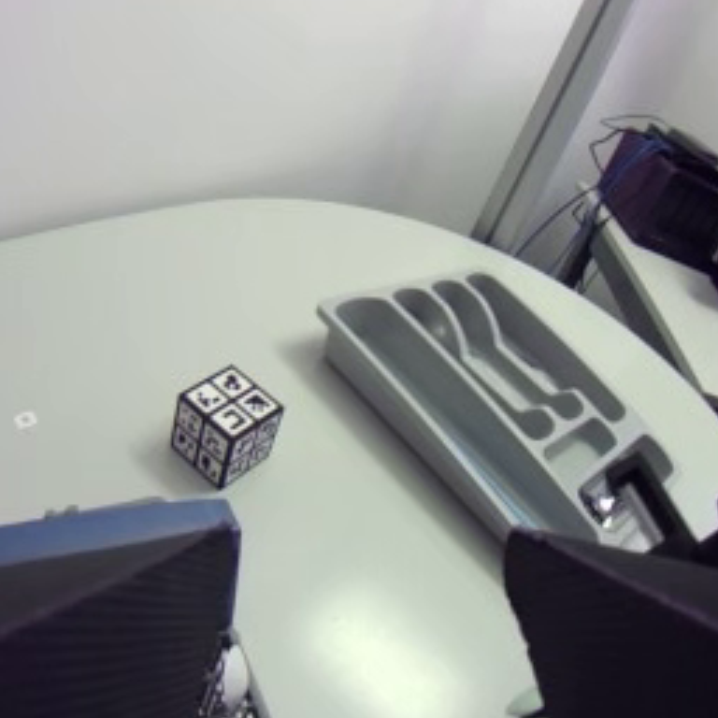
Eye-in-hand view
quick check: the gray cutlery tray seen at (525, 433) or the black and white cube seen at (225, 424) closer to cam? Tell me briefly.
The black and white cube is closer to the camera.
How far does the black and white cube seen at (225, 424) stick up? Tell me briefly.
It's 6.1 cm tall.
